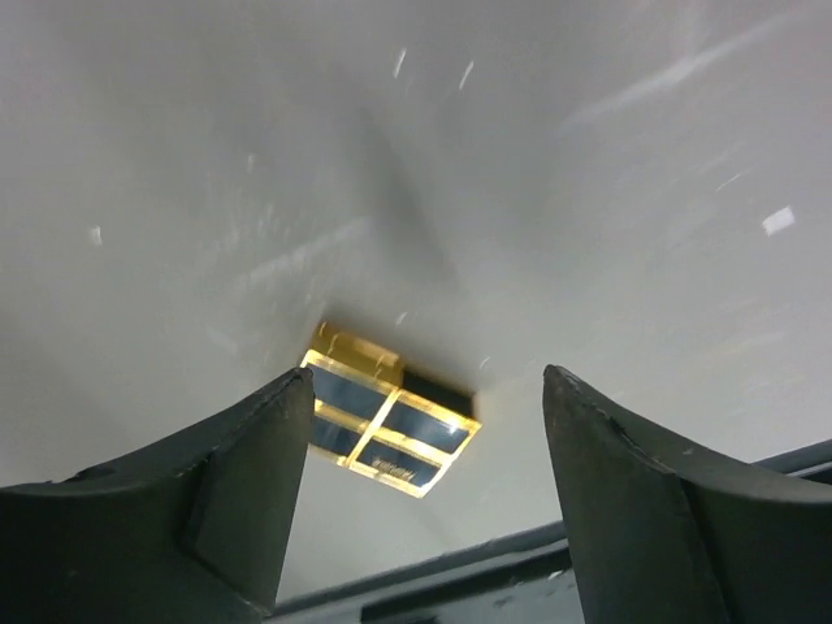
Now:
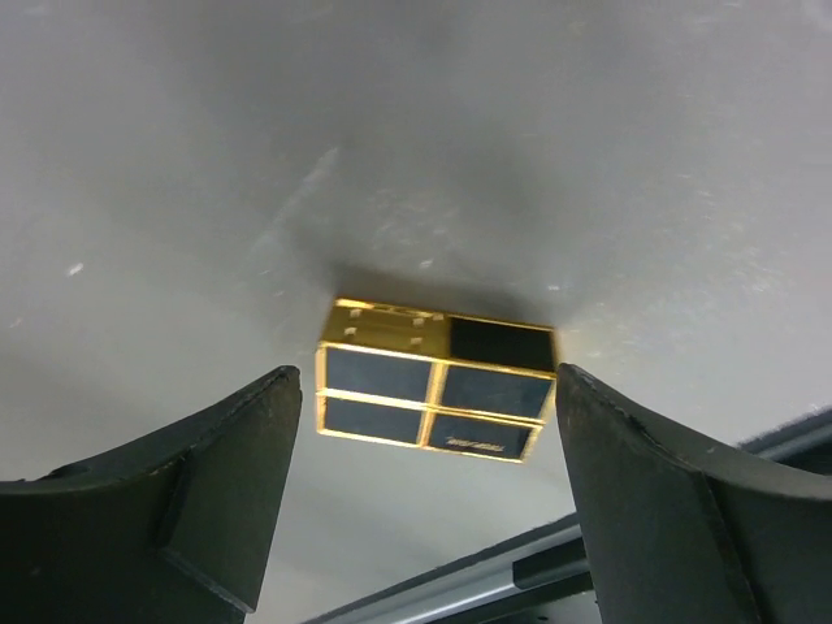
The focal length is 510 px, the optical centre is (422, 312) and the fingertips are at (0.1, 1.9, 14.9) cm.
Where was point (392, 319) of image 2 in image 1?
[364, 348]
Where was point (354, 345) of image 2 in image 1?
[334, 360]
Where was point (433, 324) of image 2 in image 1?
[392, 363]
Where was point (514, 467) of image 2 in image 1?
[402, 504]
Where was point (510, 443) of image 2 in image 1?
[421, 474]
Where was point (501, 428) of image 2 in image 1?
[418, 459]
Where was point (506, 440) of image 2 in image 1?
[419, 470]
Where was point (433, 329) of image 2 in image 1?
[391, 367]
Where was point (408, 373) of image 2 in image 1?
[366, 395]
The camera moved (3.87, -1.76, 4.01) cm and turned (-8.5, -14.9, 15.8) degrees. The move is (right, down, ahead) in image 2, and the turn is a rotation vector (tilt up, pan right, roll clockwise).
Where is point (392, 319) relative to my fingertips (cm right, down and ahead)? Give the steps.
Match in image 1: (364, 348)
Lens distortion: small
Without the rotation = (364, 348) rotated by (8.5, 14.9, -15.8) degrees = (498, 269)
Shift in x = 498 - 392 = 106 px
Pixels from centre = 498 - 422 = 76 px
Depth = (focal length * move right - pixels from centre * move ahead) / shift = (510 * 3.87 - 76 * 4.01) / 106 = (1973.7 - 304.76) / 106 = 1668.94 / 106 = 15.7 cm
Right of the camera = (x - centre x) * depth / focal length = (392 - 422) * 15.7 / 510 = -0.9 cm
Down from the camera = (y - centre y) * depth / focal length = (319 - 312) * 15.7 / 510 = 0.2 cm
From the fingertips = (right, down, depth) - fingertips = (-0.9, 0.2, 15.7) - (0.1, 1.9, 14.9) = (-1.0, -1.7, 0.8) cm
Would the fingertips close on that exact spot? no
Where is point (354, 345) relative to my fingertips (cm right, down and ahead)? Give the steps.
Match in image 1: (334, 360)
Lens distortion: small
Without the rotation = (334, 360) rotated by (8.5, 14.9, -15.8) degrees = (472, 288)
Shift in x = 472 - 354 = 118 px
Pixels from centre = 472 - 422 = 50 px
Depth = (focal length * move right - pixels from centre * move ahead) / shift = (510 * 3.87 - 50 * 4.01) / 118 = (1973.7 - 200.5) / 118 = 1773.2 / 118 = 15.0 cm
Right of the camera = (x - centre x) * depth / focal length = (354 - 422) * 15.0 / 510 = -2.0 cm
Down from the camera = (y - centre y) * depth / focal length = (345 - 312) * 15.0 / 510 = 1.0 cm
From the fingertips = (right, down, depth) - fingertips = (-2.0, 1.0, 15.0) - (0.1, 1.9, 14.9) = (-2.1, -0.9, 0.1) cm
Would the fingertips close on that exact spot? maybe
